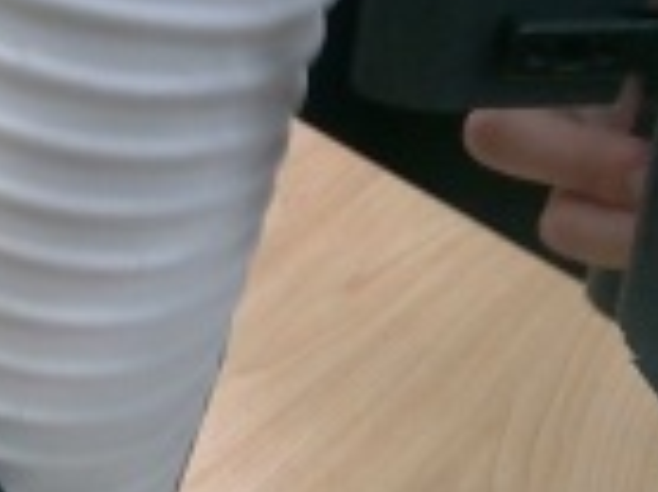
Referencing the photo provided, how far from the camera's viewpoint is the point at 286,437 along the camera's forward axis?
42.7cm

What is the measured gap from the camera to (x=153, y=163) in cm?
17.2

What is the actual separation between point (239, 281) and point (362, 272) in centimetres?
31.8

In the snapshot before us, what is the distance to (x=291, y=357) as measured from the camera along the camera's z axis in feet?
1.532

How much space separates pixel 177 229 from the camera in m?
0.188

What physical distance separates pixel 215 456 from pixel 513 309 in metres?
0.207

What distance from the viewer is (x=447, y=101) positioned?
153 millimetres

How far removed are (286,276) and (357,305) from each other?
37 millimetres

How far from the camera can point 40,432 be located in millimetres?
208

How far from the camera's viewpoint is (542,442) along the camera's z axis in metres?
0.480

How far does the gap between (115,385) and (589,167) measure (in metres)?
0.114

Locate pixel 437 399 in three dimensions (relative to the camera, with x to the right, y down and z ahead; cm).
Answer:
(4.5, 6.7, 47.9)

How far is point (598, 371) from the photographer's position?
1.760ft

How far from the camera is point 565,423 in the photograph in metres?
0.496

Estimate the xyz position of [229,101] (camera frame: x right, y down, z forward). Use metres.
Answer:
(-0.017, -0.024, 0.173)

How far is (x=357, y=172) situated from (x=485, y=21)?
0.462m

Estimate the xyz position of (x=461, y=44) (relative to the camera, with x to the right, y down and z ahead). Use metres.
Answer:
(0.018, -0.029, 0.149)
